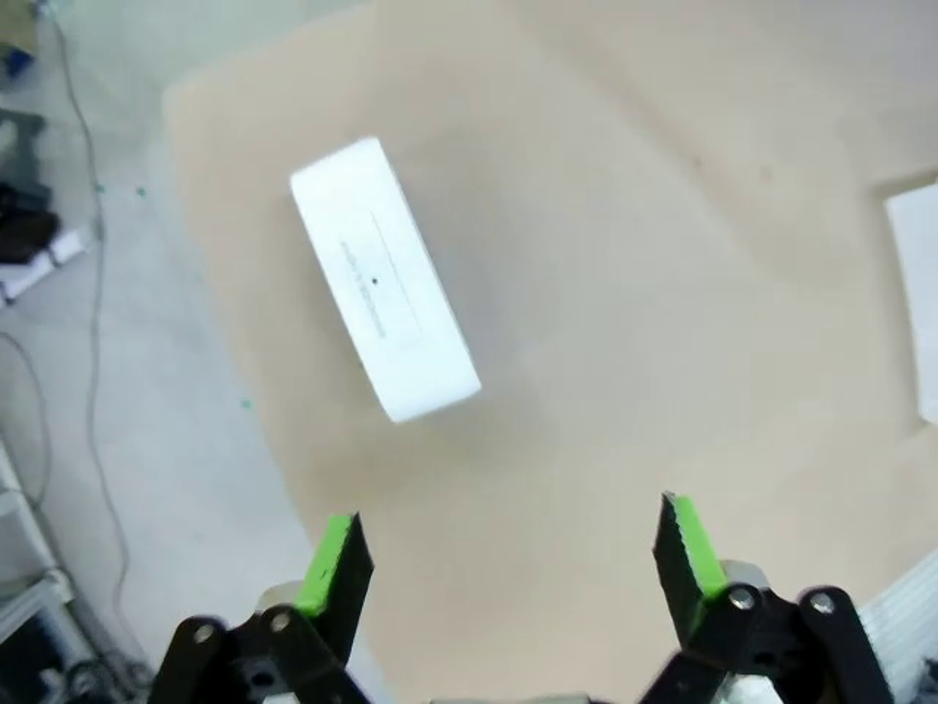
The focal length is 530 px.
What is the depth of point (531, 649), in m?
0.350
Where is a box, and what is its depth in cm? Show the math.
Location: (384, 280)
Edge pixels: (330, 154), (436, 408)
Span in the image = sqrt((436 - 330)**2 + (408 - 154)**2) = 275 px
Real span ~ 13.4 cm
Distance from the camera = focal length * real span / span in the image = 530 * 13.4 / 275 = 25.8 cm
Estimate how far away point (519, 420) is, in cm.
32.8
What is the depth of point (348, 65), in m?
0.295
